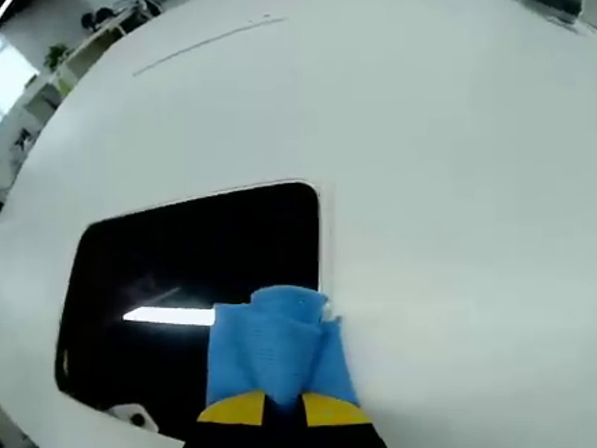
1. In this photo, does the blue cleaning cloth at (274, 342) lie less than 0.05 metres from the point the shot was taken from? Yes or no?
No.
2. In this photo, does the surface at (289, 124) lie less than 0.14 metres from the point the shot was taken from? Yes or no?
No.
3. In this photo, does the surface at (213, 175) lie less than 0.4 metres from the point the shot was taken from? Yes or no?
Yes.
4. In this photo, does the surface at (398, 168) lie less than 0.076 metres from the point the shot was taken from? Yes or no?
No.
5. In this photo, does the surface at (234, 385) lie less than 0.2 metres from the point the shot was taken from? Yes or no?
Yes.
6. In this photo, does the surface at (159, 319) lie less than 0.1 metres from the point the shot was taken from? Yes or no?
No.
